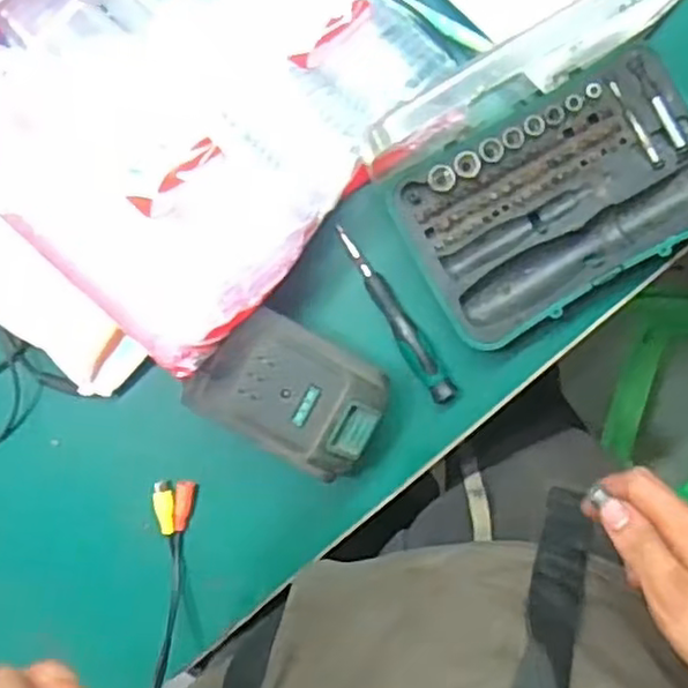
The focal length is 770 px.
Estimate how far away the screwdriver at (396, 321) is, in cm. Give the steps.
Opposite edges: (338, 225), (448, 403)
Real span across the line of sight ~ 13.6 cm
Span in the image = sqrt((448 - 338)**2 + (403 - 225)**2) = 209 px
Distance = focal length * real span / span in the image = 770 * 13.6 / 209 = 50.1 cm
